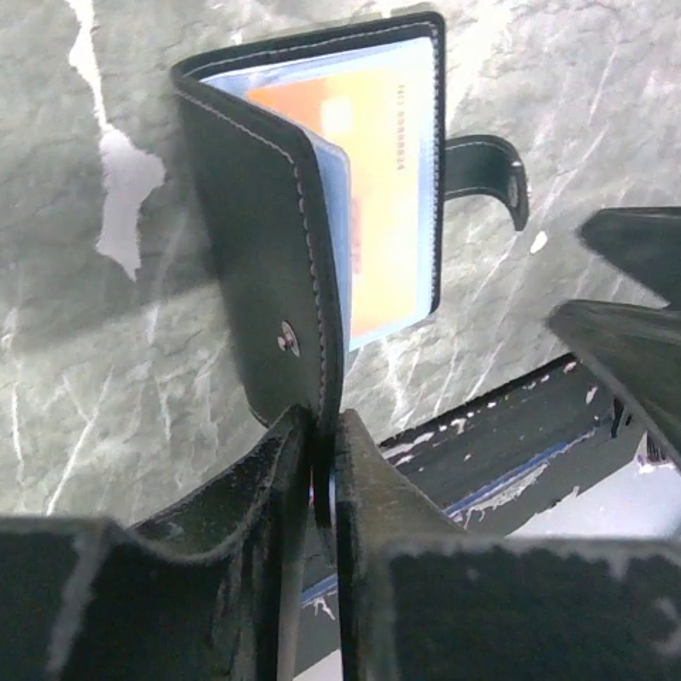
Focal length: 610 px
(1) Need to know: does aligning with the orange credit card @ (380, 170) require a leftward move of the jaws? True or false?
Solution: false
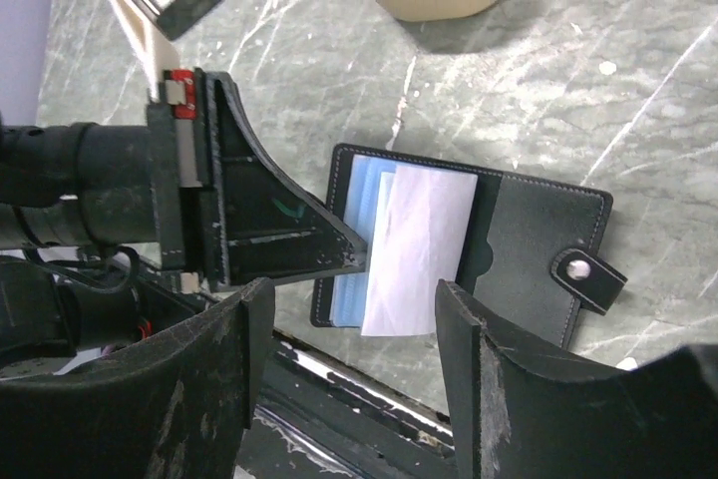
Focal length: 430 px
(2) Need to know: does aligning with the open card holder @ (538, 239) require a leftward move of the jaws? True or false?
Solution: false
